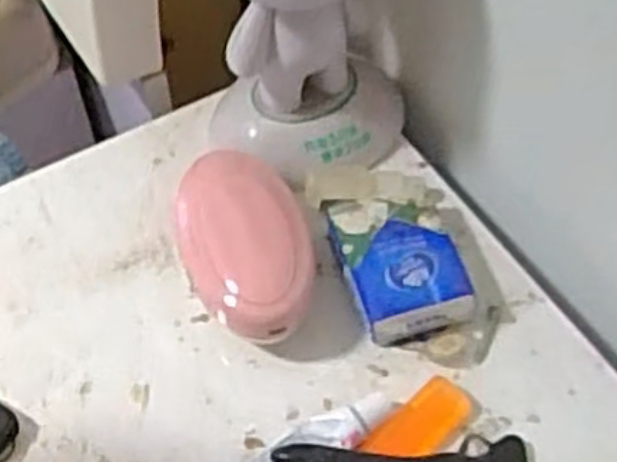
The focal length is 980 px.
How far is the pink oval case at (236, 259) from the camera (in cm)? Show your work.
Opposite edges: (213, 151), (277, 342)
Actual size ≈ 10.2 cm
Size in pixels = sqrt((277 - 213)^2 + (342 - 151)^2) = 201 px
Distance = focal length * actual size / size in pixels = 980 * 10.2 / 201 = 49.7 cm
